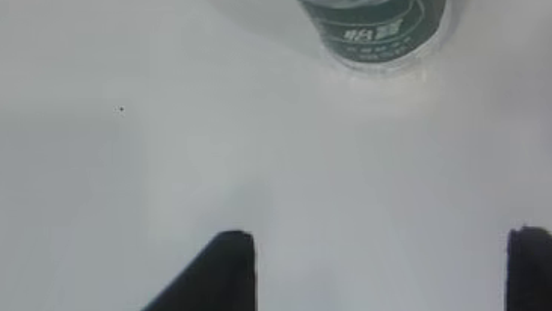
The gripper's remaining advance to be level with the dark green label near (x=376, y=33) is 17 centimetres.
